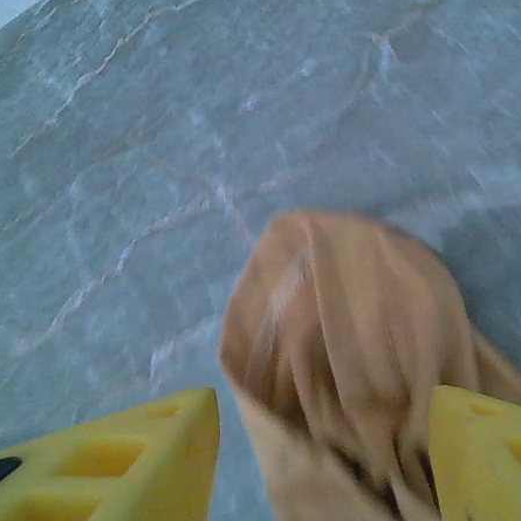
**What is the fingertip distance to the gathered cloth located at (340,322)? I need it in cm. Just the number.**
3.3

